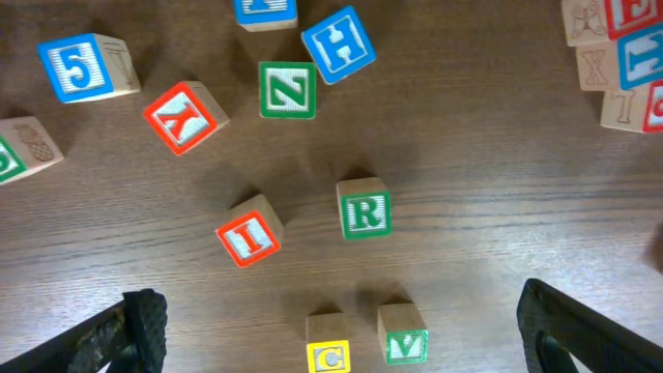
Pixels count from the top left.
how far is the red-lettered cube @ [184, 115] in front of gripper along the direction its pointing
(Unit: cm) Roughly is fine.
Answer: 11 centimetres ahead.
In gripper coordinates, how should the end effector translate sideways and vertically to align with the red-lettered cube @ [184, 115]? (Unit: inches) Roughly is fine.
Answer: You'd move 3 inches to the left and 1 inch up.
